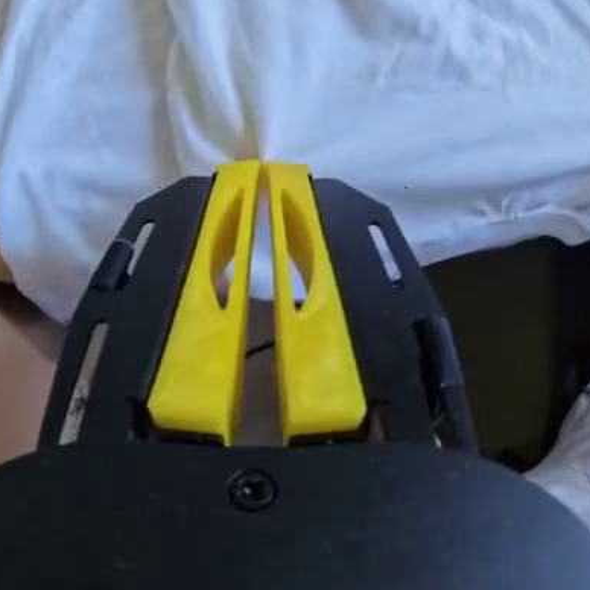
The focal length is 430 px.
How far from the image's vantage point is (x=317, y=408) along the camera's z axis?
0.071 meters

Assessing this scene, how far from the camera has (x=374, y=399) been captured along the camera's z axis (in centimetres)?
7.2

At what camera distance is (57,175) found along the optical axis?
16.8 centimetres

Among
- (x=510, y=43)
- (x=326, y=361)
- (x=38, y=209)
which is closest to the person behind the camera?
(x=326, y=361)

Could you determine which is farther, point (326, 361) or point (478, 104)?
point (478, 104)

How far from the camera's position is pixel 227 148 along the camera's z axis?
18.1 centimetres

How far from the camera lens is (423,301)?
0.279ft

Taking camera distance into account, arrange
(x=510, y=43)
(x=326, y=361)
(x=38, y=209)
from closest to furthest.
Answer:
(x=326, y=361) < (x=38, y=209) < (x=510, y=43)

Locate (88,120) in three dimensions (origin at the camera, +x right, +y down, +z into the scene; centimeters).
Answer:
(-9.3, -7.4, 16.6)

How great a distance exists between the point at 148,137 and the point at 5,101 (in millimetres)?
71

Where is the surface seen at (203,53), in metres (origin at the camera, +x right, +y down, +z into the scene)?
(-0.042, -0.107, 0.168)

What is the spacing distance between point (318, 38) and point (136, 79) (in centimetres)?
9.2

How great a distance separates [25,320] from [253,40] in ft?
0.638

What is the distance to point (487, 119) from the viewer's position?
0.695 ft

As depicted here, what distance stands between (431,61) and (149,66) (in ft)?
0.484

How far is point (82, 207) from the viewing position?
0.176 m

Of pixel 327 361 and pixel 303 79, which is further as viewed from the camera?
pixel 303 79

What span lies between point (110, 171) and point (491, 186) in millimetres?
203

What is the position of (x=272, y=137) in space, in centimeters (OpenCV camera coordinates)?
(-1.0, -7.0, 18.3)

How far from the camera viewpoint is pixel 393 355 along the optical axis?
0.254ft

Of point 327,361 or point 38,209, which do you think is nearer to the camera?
point 327,361

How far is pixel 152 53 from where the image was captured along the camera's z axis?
0.166 meters
